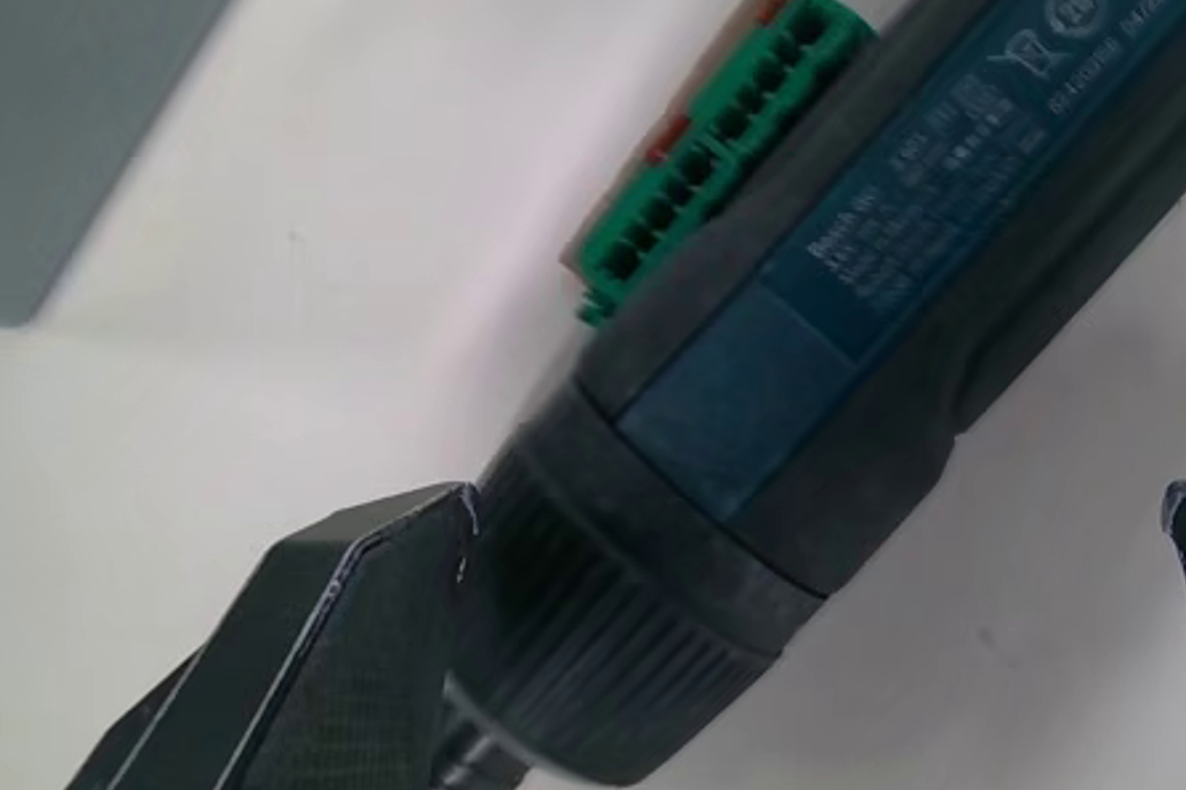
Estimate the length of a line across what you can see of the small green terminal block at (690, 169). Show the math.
Physical size ≈ 4.5 cm
Opposite edges: (588, 285), (836, 4)
Size in pixels = √((836 − 588)² + (285 − 4)²) = 375 px
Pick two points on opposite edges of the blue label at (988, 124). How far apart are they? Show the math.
Physical size ≈ 1.5 cm
Opposite edges: (932, 74), (1043, 174)
Size in pixels = √((1043 − 932)² + (174 − 74)²) = 149 px
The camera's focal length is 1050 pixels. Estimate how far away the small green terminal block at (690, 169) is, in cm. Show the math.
Depth = focal length × physical size ÷ size in pixels = 1050 × 4.5 ÷ 375 = 12.6 cm
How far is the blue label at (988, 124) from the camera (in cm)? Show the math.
Depth = focal length × physical size ÷ size in pixels = 1050 × 1.5 ÷ 149 = 10.6 cm
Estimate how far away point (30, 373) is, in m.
0.16
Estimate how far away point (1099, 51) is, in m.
0.10
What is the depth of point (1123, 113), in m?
0.10
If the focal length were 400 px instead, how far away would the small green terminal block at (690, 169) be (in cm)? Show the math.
Depth = focal length × physical size ÷ size in pixels = 400 × 4.5 ÷ 375 = 4.8 cm
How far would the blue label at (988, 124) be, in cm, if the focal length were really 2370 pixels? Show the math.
Depth = focal length × physical size ÷ size in pixels = 2370 × 1.5 ÷ 149 = 23.9 cm
